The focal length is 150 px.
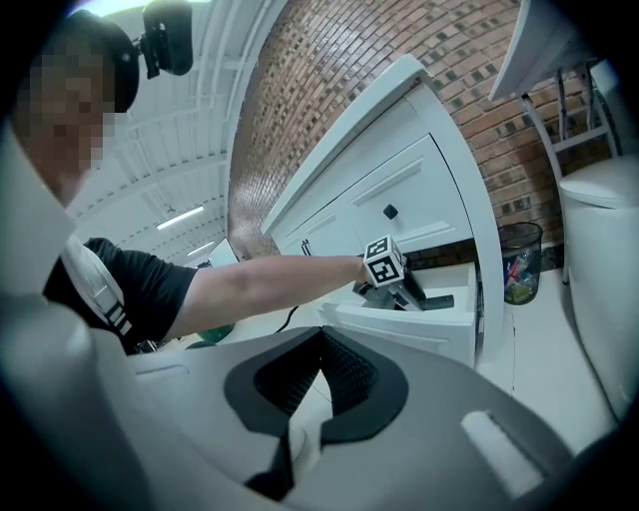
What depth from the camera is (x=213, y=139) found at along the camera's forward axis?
194.0 centimetres

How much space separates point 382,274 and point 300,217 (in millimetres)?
433

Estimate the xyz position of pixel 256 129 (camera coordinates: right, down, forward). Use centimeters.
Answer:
(-73.1, -141.9, 135.4)

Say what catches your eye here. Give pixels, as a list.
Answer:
- waste bin (520,261)
- brick wall (400,41)

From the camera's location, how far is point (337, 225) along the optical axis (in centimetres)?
48.7

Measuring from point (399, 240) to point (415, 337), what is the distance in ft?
0.790

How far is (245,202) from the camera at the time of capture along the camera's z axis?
2.448m

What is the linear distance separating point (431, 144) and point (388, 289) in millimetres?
326

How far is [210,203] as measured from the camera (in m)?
3.374

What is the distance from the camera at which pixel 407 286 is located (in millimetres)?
360

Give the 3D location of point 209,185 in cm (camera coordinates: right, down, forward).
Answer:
(-257.4, -158.9, 285.5)

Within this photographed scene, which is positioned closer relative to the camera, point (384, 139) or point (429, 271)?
point (384, 139)

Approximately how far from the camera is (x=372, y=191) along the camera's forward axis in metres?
0.342

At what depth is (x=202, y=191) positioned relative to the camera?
289.2 cm

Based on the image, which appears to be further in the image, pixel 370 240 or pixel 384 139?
pixel 370 240

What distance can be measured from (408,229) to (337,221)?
0.221 meters

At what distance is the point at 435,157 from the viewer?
22.0 centimetres

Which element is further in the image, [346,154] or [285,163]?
[285,163]
